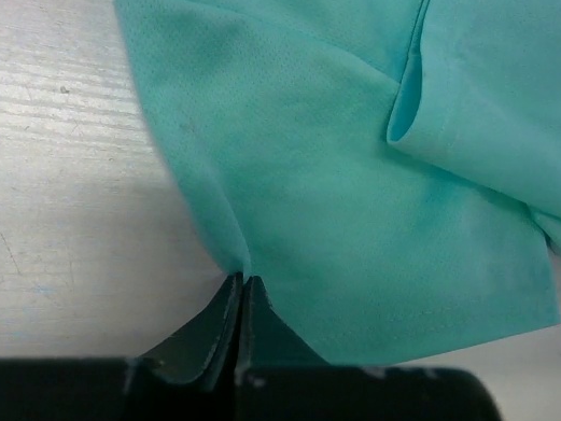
> Which sits closer to the camera, point (159, 347) or the shirt located at (350, 164), in this frame?
point (159, 347)
> Is point (220, 324) nearer to the camera than point (555, 124), or the other way round?
point (220, 324)
> Judge whether point (341, 30) lies more than 40cm away from the camera. Yes or no?
no
> Point (538, 78) — depth?
17.7cm
> Ranking point (60, 221) and point (379, 257) by distance from the camera, which comes out farther?
point (379, 257)
> Now find how far the shirt located at (350, 164) is from point (60, 221).
10.2cm
